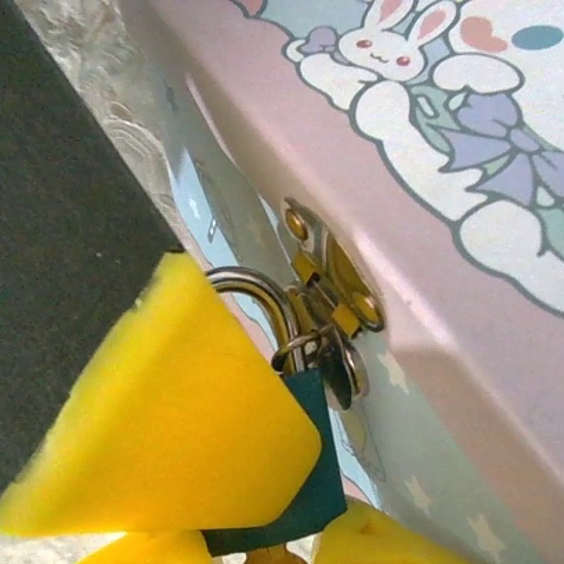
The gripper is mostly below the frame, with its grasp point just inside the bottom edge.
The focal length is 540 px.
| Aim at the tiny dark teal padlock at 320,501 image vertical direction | up |
